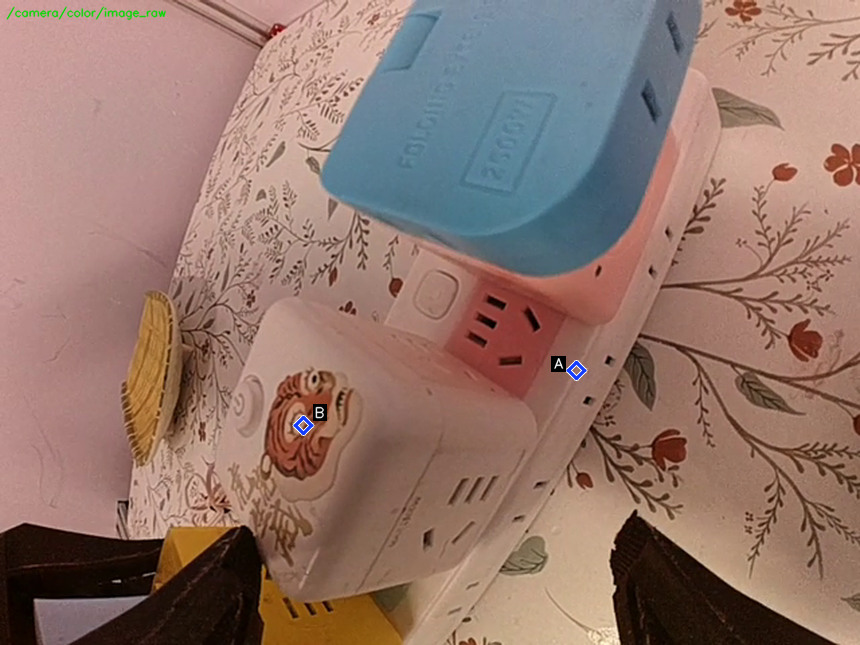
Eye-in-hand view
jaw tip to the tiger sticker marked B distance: 4.2 centimeters
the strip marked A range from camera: 11.4 centimeters
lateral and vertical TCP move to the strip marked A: Right by 3.6 centimeters, up by 2.7 centimeters
